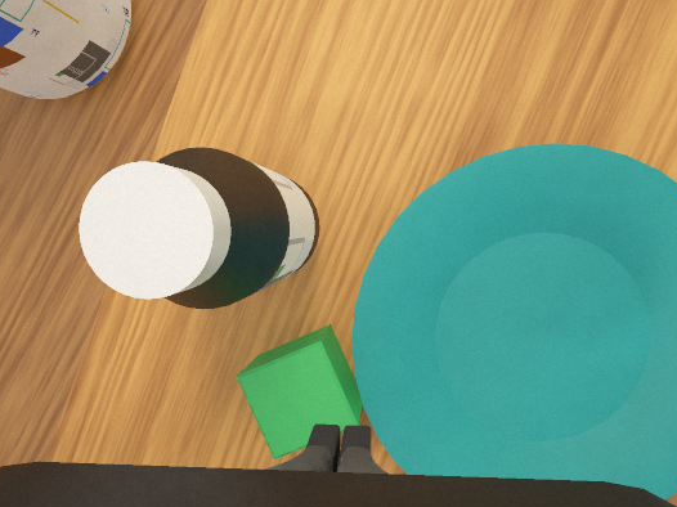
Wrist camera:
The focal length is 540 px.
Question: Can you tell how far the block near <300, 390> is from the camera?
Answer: 201 millimeters

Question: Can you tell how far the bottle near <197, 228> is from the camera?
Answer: 119 millimeters

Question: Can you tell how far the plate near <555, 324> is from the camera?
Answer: 220 millimeters

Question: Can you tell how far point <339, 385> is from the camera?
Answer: 200 millimeters

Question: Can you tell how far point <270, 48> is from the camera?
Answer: 230 millimeters

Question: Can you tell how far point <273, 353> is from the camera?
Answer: 221 millimeters

